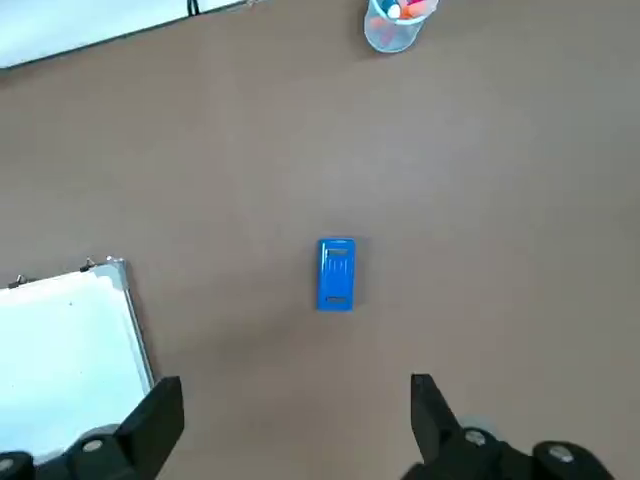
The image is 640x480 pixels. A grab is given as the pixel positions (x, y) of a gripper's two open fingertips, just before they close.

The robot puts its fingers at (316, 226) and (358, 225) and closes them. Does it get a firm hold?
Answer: No

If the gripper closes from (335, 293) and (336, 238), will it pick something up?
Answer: No

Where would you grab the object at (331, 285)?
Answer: [[313, 272], [359, 273]]

